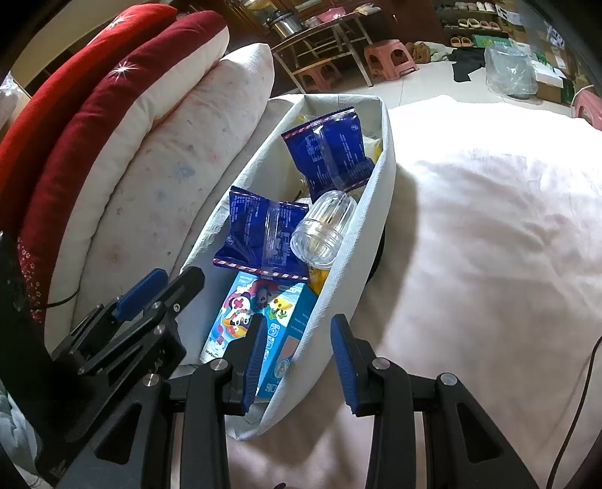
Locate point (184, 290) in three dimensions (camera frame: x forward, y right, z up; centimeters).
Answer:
(14.3, -7.6, -1.8)

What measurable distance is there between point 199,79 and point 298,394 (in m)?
0.380

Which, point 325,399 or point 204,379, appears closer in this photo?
point 204,379

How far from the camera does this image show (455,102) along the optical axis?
249 millimetres

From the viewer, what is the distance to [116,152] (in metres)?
0.166

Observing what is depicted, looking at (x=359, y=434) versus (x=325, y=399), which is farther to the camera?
(x=325, y=399)

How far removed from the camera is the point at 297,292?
0.195 metres

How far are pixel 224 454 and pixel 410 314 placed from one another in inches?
6.83

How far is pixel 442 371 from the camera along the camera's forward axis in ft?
0.455

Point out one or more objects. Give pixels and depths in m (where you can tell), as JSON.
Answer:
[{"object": "black cable", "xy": [588, 376]}, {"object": "light-blue cartoon box", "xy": [233, 312], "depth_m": 0.221}, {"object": "clear plastic jar", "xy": [323, 229]}, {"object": "long white fabric bin", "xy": [376, 188], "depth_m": 0.164}]

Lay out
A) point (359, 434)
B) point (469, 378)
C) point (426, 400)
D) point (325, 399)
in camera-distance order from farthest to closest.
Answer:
point (325, 399) → point (359, 434) → point (469, 378) → point (426, 400)

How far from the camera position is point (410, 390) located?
2.42 inches

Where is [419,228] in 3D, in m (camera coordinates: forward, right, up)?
(0.201, 0.118, 0.034)

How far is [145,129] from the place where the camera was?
191mm

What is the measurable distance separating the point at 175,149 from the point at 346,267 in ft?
0.772

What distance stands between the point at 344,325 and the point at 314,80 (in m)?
1.871

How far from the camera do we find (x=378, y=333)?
0.184m

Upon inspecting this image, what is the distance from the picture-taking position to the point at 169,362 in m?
0.092
